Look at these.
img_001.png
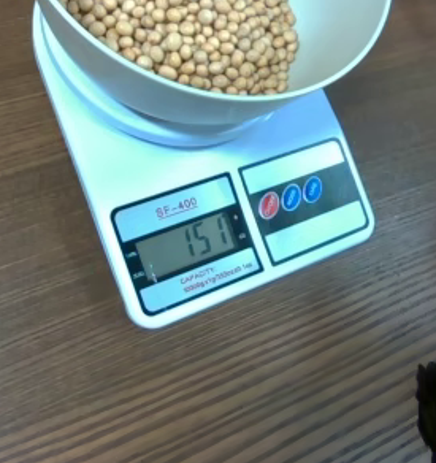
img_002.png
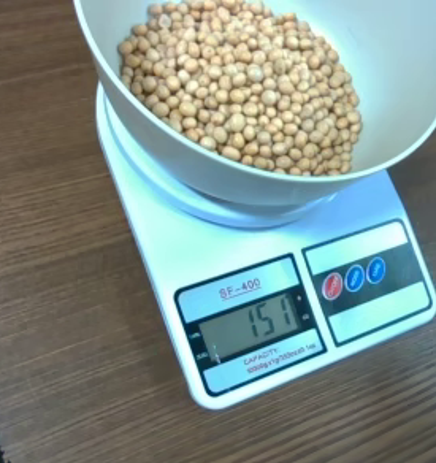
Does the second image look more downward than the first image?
no
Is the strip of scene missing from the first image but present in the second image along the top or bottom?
top
